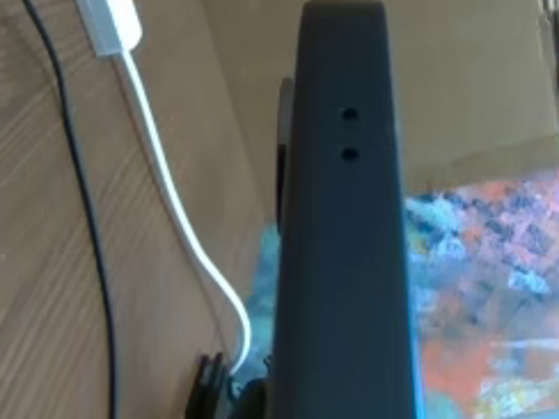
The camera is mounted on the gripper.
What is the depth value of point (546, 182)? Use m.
1.044 m, roughly.

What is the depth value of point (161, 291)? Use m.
0.624 m, roughly.

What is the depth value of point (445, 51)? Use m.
0.965 m, roughly.

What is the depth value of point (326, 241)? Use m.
0.083 m, roughly.

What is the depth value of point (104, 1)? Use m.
0.560 m, roughly.

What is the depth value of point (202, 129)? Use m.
0.830 m, roughly.

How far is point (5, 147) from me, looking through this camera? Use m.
I'd say 0.432 m.

